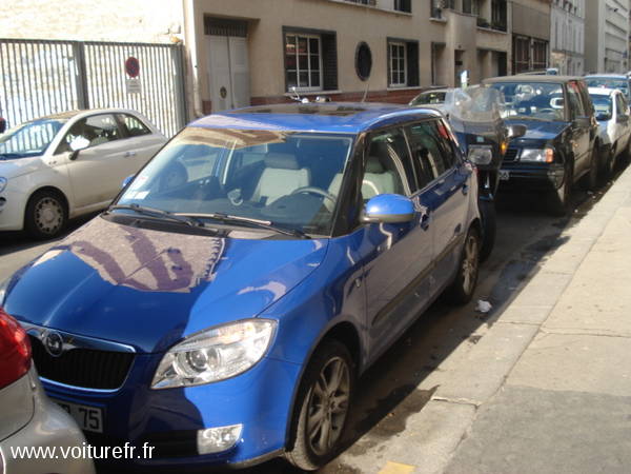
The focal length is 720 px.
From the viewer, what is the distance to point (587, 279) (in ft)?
22.0

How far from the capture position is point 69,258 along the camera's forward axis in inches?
149

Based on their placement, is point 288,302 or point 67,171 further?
point 67,171

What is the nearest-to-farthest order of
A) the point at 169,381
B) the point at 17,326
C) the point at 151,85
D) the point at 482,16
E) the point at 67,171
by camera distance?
1. the point at 17,326
2. the point at 169,381
3. the point at 67,171
4. the point at 151,85
5. the point at 482,16

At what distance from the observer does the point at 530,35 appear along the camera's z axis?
4391cm

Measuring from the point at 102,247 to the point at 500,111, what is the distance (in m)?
7.00

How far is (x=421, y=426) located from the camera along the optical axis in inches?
158

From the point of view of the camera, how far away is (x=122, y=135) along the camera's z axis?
33.5ft

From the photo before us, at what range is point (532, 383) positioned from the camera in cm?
443

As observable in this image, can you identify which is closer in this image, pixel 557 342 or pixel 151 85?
pixel 557 342

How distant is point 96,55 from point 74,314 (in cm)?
1255

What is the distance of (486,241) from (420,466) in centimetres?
438

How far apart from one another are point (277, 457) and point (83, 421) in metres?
0.93

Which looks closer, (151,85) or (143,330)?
(143,330)

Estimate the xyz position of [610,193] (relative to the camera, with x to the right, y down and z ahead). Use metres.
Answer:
(4.76, -0.70, 11.70)

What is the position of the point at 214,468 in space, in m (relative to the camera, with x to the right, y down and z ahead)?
(-0.43, 0.98, 3.08)

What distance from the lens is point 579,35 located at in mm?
61719

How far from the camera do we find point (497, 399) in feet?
13.9

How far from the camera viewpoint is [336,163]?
4.21 m

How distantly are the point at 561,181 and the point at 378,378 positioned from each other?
6.03 metres

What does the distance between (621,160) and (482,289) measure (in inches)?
434

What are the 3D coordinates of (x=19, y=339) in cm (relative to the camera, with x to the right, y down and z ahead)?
(-91, 32, 223)

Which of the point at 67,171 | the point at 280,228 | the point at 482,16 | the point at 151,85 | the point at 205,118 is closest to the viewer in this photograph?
the point at 280,228
